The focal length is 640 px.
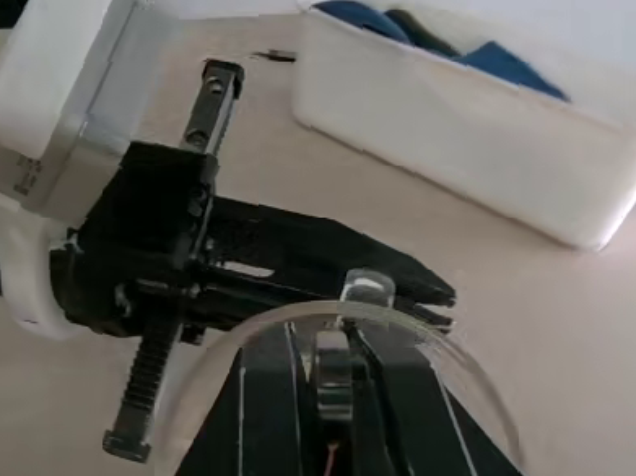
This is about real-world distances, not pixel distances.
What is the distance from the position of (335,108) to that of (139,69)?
1.137ft

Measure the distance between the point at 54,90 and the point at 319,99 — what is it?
36.6 cm

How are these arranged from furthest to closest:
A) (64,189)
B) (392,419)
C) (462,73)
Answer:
(462,73), (64,189), (392,419)

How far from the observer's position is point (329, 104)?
1.542 ft

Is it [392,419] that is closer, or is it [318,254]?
[392,419]

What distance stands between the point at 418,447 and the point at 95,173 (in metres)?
0.10

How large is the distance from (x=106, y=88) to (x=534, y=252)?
1.128 feet

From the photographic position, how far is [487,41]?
49.3 cm

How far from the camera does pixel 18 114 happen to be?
0.389ft

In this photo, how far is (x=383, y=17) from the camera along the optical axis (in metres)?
0.45

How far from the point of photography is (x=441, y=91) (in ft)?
1.39

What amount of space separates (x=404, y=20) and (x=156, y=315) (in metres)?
0.39

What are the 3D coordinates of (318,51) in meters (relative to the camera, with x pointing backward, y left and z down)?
(-0.457, 0.001, -0.129)

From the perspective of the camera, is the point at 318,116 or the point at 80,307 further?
the point at 318,116

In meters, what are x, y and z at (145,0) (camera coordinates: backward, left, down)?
(-0.127, 0.034, -0.047)

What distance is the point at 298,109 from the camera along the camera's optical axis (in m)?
0.49

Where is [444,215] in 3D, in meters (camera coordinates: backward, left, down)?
(-0.431, -0.082, -0.014)

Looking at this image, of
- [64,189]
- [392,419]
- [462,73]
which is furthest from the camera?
[462,73]

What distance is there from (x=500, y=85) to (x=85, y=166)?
32.3 cm

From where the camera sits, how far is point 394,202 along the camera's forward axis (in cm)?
43.3

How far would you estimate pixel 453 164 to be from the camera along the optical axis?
43.9 cm

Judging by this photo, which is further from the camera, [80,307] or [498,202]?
[498,202]

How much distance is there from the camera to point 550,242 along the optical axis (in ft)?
1.42
